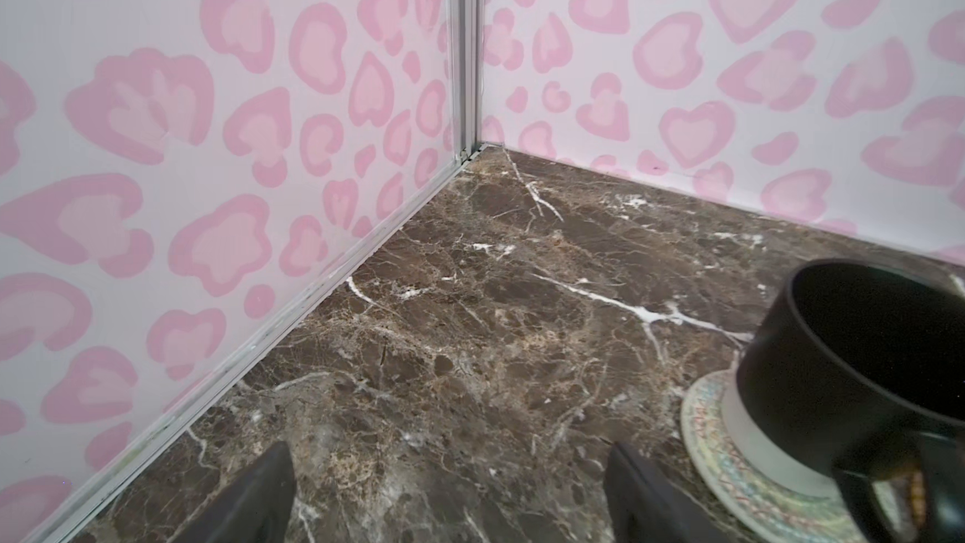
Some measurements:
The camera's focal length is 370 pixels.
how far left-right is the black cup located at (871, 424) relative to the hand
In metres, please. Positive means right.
0.183
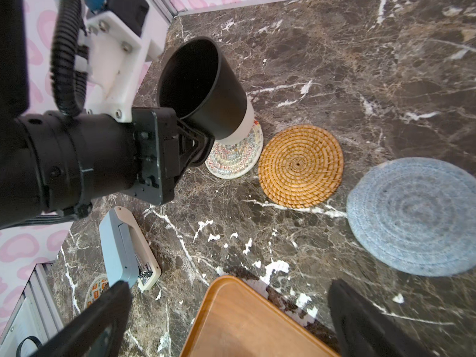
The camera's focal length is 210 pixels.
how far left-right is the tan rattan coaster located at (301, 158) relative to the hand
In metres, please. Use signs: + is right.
0.098
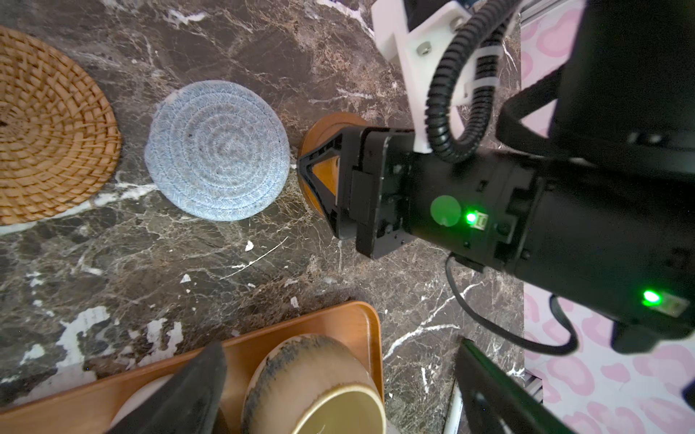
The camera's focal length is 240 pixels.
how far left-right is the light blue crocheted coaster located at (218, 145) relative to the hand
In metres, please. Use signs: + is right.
-0.094
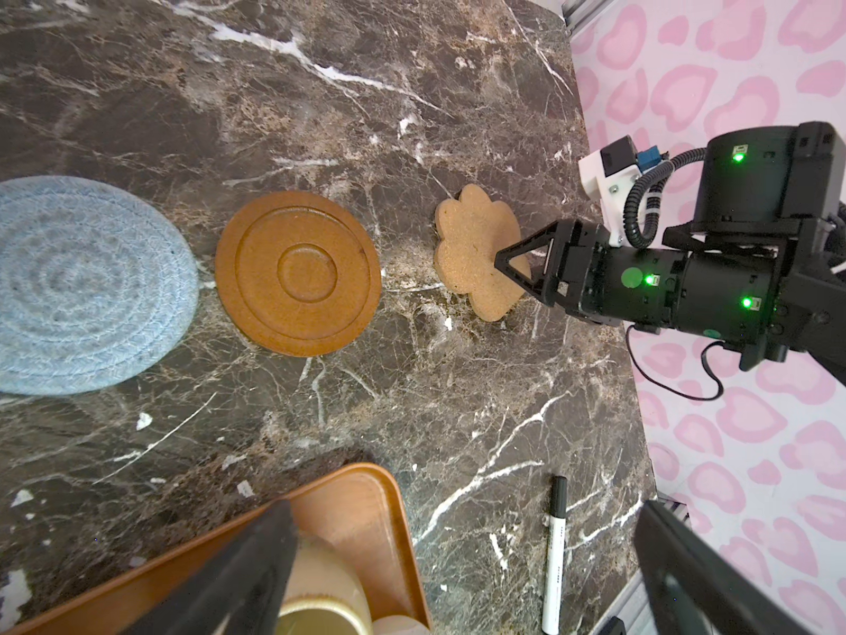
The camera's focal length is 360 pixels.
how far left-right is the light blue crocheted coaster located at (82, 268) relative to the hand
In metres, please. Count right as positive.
-0.200
